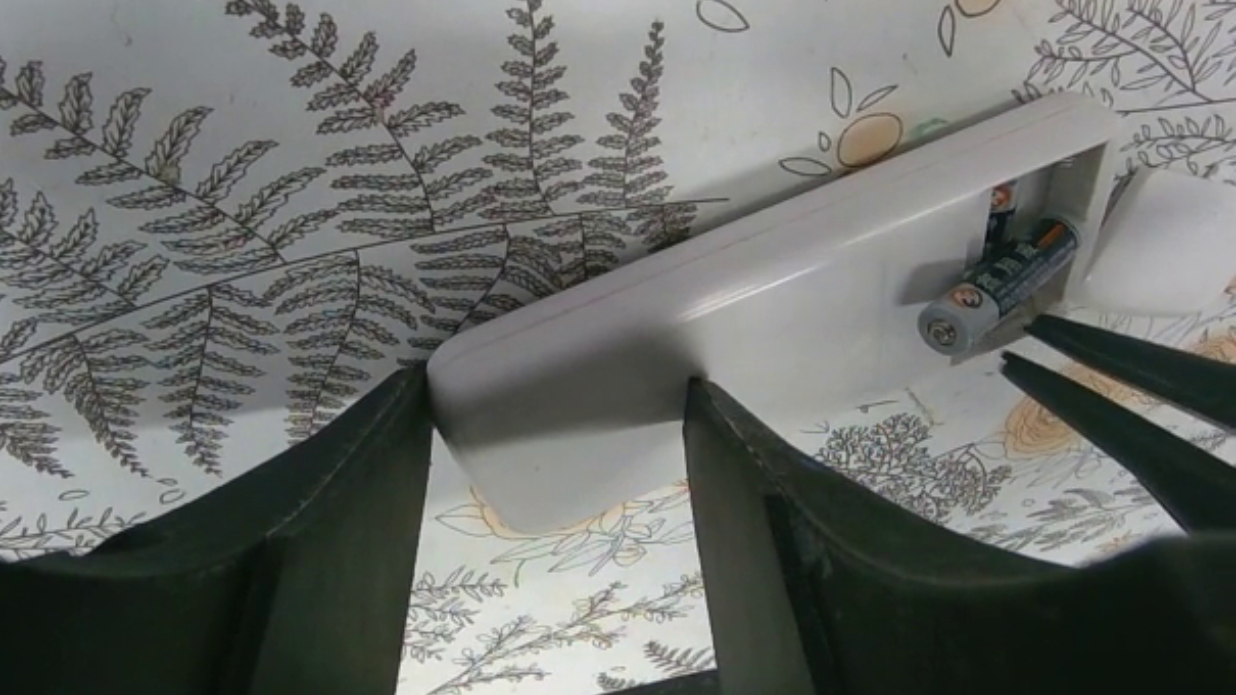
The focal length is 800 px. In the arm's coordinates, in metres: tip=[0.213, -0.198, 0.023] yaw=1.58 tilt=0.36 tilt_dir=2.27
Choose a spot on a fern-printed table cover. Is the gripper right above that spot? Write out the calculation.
Fern-printed table cover: at (307, 86)
Where the gripper would land: (558, 394)
Offset right in the image ≈ -0.034 m
Offset up in the image ≈ 0.060 m
Image right, in the arm's axes = (cos(yaw), sin(yaw)) = (cos(1.58), sin(1.58)) = (-0.009, 1.000)
Image up, in the arm's axes = (-sin(yaw), cos(yaw)) = (-1.000, -0.009)
Move = offset right × image right + offset up × image up = -0.034 × (-0.009, 1.000) + 0.060 × (-1.000, -0.009) = (-0.060, -0.035) m
Goal = tip + move = (0.213, -0.198) + (-0.060, -0.035) = (0.153, -0.233) m
Length of the move = √((-0.060)² + (-0.035)²) = 0.069 m
Lined up (within 0.02 m)? 0.069 ≥ 0.02, so no
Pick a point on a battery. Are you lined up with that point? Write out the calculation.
Battery: at (997, 285)
Where the gripper would land: (558, 394)
Offset right in the image ≈ 0.079 m
Offset up in the image ≈ 0.019 m
Image right, in the arm's axes = (cos(yaw), sin(yaw)) = (cos(1.58), sin(1.58)) = (-0.009, 1.000)
Image up, in the arm's axes = (-sin(yaw), cos(yaw)) = (-1.000, -0.009)
Move = offset right × image right + offset up × image up = 0.079 × (-0.009, 1.000) + 0.019 × (-1.000, -0.009) = (-0.020, 0.079) m
Goal = tip + move = (0.213, -0.198) + (-0.020, 0.079) = (0.193, -0.119) m
Length of the move = √((-0.020)² + 0.079²) = 0.081 m
Lined up (within 0.02 m)? 0.081 ≥ 0.02, so no
